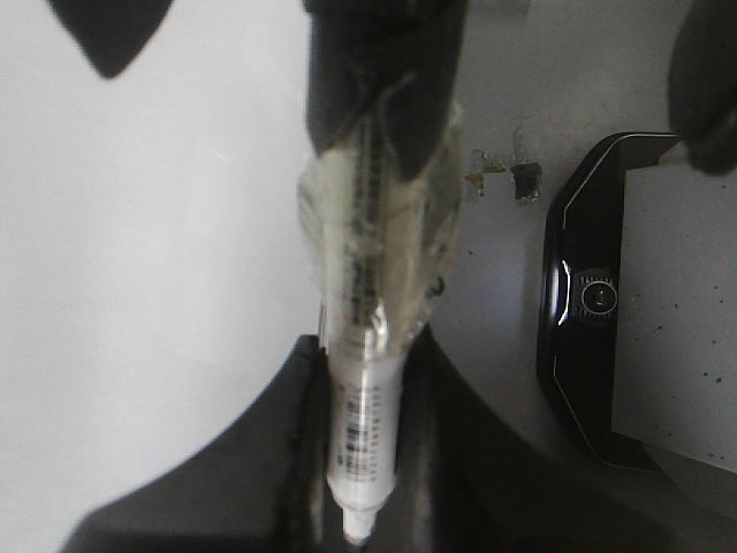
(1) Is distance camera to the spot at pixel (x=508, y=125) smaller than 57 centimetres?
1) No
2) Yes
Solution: 1
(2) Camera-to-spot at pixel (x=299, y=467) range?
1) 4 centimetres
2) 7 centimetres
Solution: 2
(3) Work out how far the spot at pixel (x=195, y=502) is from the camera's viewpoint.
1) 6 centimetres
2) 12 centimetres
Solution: 1
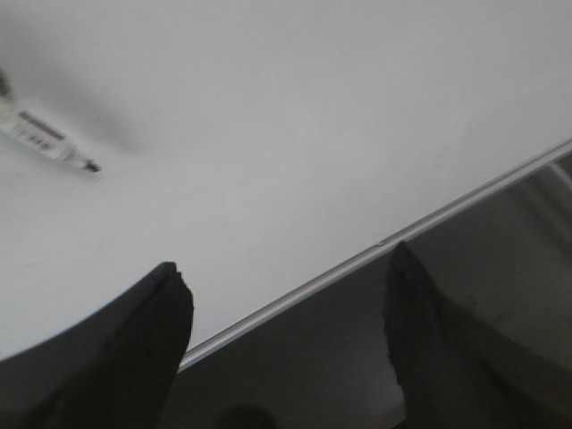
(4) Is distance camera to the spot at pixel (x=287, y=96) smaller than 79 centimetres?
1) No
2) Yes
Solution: 2
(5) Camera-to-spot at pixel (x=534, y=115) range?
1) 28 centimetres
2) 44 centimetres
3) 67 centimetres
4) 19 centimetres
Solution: 2
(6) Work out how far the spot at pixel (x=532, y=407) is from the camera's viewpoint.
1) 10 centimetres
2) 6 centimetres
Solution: 2
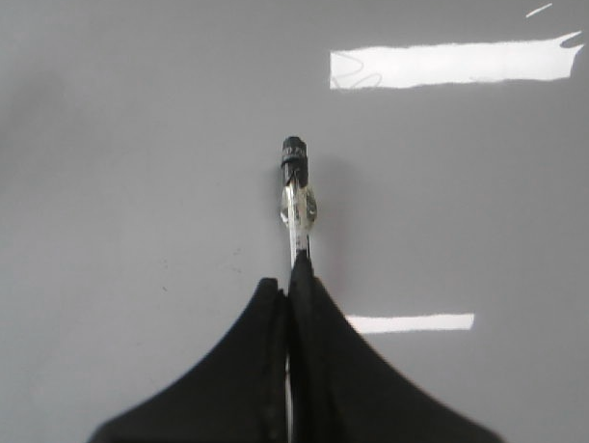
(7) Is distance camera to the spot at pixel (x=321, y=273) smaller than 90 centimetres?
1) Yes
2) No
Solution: 1
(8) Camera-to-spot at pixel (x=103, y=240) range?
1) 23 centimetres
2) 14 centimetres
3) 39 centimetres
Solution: 3
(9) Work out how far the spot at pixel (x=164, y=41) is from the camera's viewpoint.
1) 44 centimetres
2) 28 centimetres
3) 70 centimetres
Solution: 1
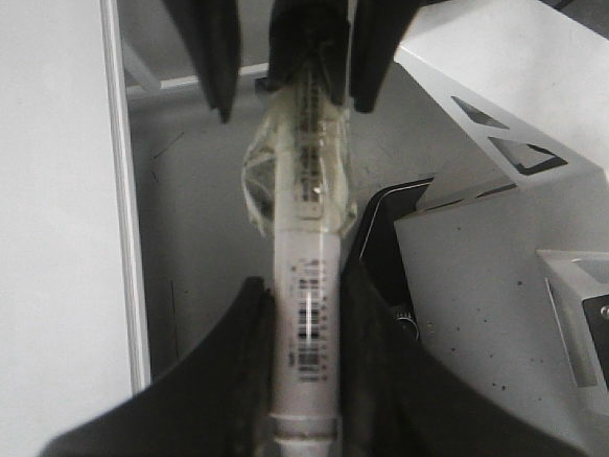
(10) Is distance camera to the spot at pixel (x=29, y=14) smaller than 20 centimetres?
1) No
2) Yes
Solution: 1
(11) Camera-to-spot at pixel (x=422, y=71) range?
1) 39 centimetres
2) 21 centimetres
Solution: 1
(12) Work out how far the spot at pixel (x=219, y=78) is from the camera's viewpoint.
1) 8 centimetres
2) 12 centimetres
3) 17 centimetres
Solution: 2
